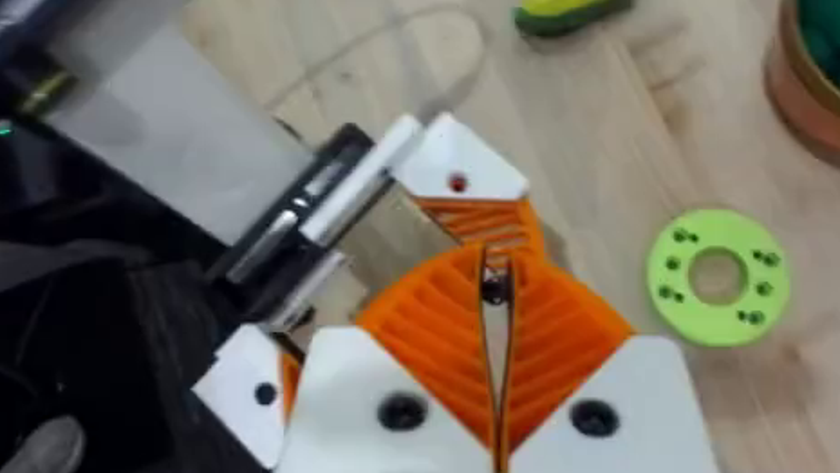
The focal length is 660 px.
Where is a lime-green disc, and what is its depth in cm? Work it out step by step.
Position in the image: (710, 230)
Opposite edges: (647, 278), (790, 278)
Apparent size = 790 - 647 = 143 px
Real size ~ 8.7 cm
Distance = focal length * real size / apparent size = 660 * 8.7 / 143 = 40.2 cm
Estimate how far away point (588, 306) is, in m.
0.150
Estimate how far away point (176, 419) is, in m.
1.361
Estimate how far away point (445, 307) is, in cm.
14.9
